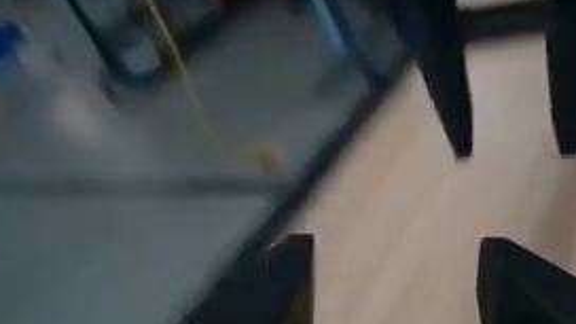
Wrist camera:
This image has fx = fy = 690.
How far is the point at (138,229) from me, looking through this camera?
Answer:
~3.07 metres
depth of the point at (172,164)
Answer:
~3.55 metres
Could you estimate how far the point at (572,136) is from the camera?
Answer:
~0.23 metres
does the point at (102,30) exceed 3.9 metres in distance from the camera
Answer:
yes
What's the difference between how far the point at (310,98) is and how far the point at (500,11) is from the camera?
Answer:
~2.60 metres
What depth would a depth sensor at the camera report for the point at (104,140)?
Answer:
~4.33 metres
